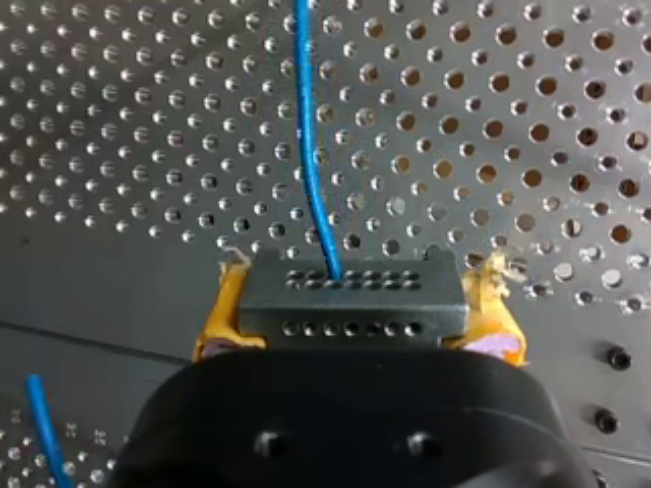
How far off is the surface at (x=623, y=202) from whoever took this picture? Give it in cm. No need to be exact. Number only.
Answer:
26
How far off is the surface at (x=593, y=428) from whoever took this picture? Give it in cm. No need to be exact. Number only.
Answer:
27
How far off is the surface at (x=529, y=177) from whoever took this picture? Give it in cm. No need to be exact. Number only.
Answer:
27
